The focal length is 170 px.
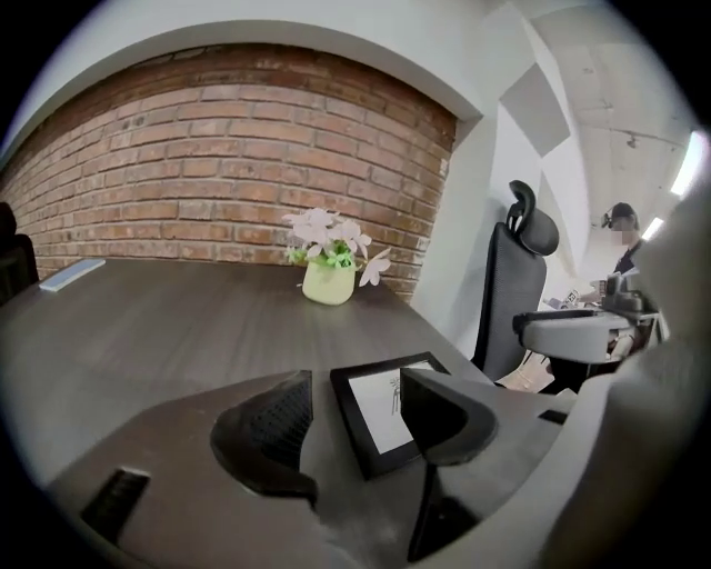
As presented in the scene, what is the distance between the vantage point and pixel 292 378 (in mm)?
79

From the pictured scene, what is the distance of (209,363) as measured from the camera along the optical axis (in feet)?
0.473

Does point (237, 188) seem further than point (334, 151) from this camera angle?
No

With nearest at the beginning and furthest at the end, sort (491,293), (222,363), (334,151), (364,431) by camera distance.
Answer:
(364,431), (222,363), (491,293), (334,151)

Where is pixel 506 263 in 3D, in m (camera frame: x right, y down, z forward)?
(0.333, -0.047, 0.297)

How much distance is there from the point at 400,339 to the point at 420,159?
585 millimetres

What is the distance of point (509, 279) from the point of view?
0.306m

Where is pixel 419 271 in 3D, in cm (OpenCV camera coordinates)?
(26.1, -5.6, 66.4)

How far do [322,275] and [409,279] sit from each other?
446mm

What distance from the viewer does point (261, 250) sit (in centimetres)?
44.3

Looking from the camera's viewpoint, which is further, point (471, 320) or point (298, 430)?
point (471, 320)

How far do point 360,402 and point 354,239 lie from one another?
250mm

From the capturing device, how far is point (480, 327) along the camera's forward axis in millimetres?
331

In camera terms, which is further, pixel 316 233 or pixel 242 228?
pixel 242 228

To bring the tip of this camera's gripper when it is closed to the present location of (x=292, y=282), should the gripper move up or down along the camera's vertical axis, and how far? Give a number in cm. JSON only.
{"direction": "up", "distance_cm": 5.9}

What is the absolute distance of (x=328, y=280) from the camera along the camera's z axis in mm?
317

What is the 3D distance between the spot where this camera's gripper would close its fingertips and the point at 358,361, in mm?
112

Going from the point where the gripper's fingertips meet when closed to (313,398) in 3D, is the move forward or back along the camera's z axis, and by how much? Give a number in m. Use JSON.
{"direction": "forward", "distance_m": 0.039}

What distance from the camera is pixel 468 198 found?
0.454 m

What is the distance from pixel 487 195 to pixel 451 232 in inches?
6.71

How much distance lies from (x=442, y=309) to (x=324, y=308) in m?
0.434

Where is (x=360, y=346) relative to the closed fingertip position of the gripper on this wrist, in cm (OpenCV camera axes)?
(-0.2, 3.8, 13.1)

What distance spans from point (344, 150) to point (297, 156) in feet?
0.448

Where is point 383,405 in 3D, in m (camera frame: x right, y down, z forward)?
(0.028, 0.123, 0.149)

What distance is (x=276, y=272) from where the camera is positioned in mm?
427

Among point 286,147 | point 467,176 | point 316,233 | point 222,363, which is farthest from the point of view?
point 467,176

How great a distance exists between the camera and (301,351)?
20.5 cm
